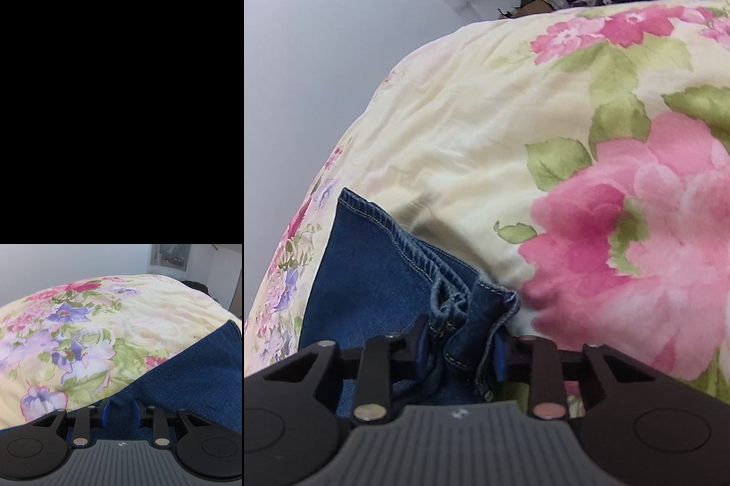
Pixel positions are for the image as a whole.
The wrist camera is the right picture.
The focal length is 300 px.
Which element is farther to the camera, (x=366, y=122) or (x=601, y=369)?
(x=366, y=122)

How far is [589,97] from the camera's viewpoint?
0.16 meters

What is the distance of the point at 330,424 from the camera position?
46mm

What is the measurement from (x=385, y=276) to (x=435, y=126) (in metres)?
0.18

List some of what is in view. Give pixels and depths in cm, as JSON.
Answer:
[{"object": "bedspread", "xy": [647, 230], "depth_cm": 12.5}]

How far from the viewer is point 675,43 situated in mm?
118

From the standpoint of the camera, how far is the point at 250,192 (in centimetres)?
137.0

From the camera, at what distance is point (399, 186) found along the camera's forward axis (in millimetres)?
299

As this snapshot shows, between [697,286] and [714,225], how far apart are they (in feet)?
0.09

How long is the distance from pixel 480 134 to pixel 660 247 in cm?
16.4

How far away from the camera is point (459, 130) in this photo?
0.26 meters

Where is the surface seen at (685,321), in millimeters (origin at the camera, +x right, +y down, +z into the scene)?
(74, 28, 93)

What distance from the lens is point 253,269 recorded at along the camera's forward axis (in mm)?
1556

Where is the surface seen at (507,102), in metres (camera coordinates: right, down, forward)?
(0.017, -0.107, 0.216)

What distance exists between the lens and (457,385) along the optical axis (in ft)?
0.40

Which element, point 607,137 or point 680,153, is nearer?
point 680,153

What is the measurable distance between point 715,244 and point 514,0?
7.266ft

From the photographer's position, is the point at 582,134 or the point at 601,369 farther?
the point at 582,134
